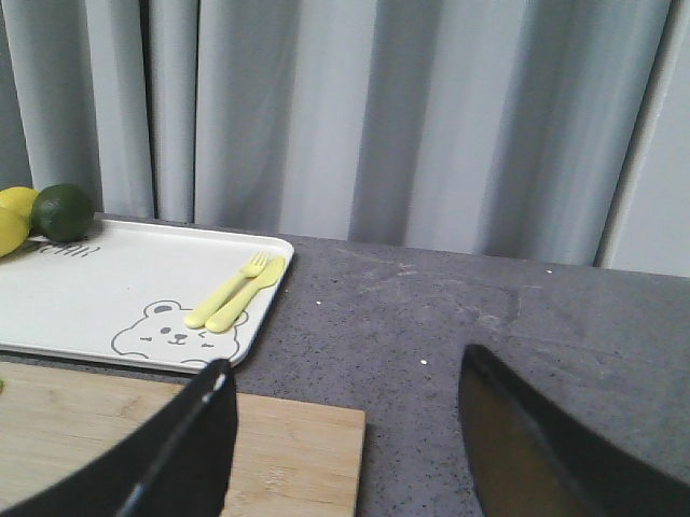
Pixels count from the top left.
Q1. Need the farther of point (550,347) and point (609,473) from the camera.
A1. point (550,347)

Q2. Does point (475,134) lie farther from the camera than point (154,345)?
A2. yes

Q3. does the camera sit more than 300 mm from point (464,44)
A3. yes

Q4. Tell me if point (358,308) is beyond 400 mm from the camera.
A4. yes

Q5. What distance separates point (248,27) from the camera?
A5. around 649 mm

Q6. Give the 3D distance separating point (609,473) and point (550,347).
A6. around 496 mm

Q7. Estimate how far point (154,345) lies from point (464,44) in the physical scene.
A7. around 483 mm

